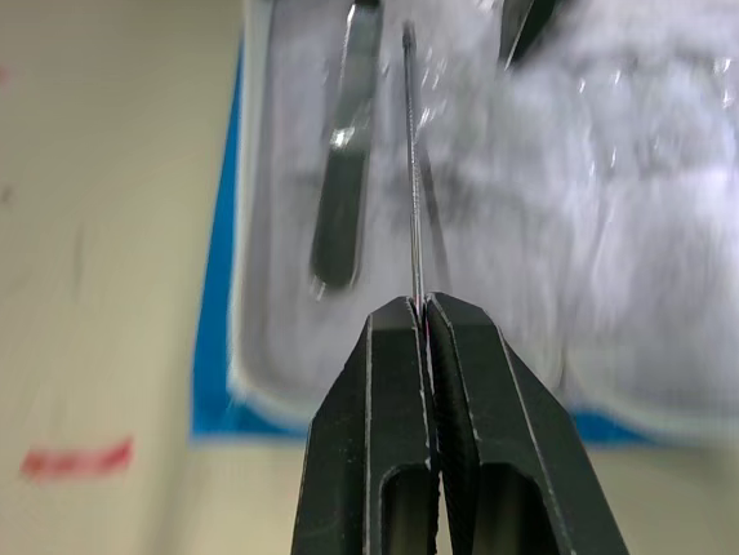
(1) The spot at (413, 23) — depth (metres)?
Solution: 0.155 m.
(2) What is the distance between the camera and the spot at (464, 211) (metres)?
Solution: 0.131 m.
(3) When you look at this picture and think about how far things are from the camera, which would you say is nearer, the spot at (482, 390) or the spot at (617, 230)?
Solution: The spot at (482, 390).
(4) Is the spot at (344, 7) located more distant from the camera compared to the spot at (733, 154)?
Solution: Yep.
